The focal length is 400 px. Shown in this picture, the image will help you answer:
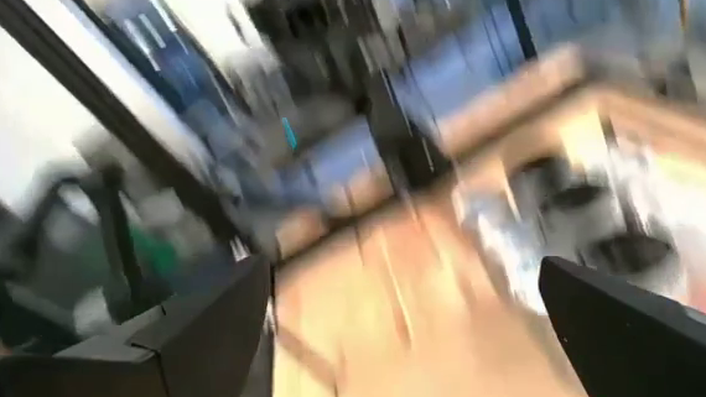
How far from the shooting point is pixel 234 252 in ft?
2.522

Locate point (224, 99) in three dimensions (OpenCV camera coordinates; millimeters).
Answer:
(-1014, -787, 3255)

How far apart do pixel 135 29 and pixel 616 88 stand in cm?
363.9

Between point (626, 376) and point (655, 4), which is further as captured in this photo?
point (655, 4)

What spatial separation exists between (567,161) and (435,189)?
42.3 cm

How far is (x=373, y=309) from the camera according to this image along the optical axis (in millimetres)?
618

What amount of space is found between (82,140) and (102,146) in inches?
5.21

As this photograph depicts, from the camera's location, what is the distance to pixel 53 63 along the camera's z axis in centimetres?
58.8

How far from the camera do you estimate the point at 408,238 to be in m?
0.706

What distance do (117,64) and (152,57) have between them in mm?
277

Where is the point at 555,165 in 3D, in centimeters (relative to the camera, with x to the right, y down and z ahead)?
(17.4, -2.9, 33.3)

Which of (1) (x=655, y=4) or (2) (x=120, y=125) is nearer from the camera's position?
(2) (x=120, y=125)

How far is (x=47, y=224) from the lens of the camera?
2.146m

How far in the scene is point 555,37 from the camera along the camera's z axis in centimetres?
294.0

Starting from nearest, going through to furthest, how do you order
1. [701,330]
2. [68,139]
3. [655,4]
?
[701,330], [655,4], [68,139]

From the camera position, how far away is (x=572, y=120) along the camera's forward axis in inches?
27.36

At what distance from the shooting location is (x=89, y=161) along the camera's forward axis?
9.954 feet

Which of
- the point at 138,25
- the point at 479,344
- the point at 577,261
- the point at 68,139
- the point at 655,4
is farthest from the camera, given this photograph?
the point at 138,25

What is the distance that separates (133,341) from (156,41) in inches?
151.91

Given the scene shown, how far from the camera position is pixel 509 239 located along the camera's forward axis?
0.328 metres

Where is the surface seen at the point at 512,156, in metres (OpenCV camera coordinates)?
(0.291, -0.076, 0.714)

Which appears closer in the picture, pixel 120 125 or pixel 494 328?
pixel 494 328

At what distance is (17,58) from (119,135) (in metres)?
2.932
